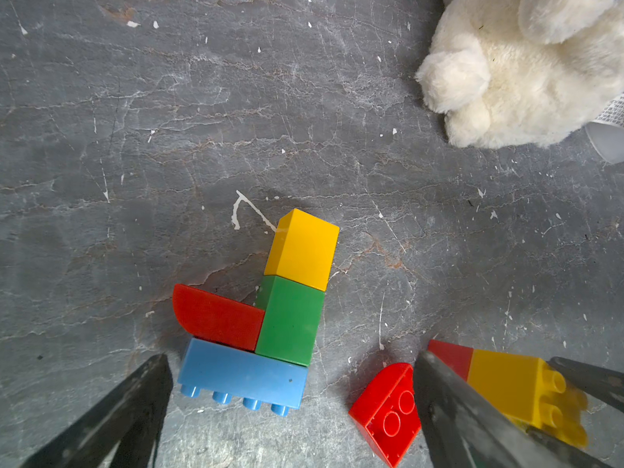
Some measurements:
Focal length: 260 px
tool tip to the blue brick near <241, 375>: 4.8cm
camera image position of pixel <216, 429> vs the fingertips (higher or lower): Lower
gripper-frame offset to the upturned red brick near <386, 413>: Right by 5.9cm, then down by 8.5cm, then forward by 3.4cm
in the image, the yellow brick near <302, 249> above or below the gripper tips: Above
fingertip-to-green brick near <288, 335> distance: 4.7cm
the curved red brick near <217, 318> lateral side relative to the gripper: Left
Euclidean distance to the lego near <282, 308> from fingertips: 4.9cm
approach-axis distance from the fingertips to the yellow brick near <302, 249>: 6.8cm
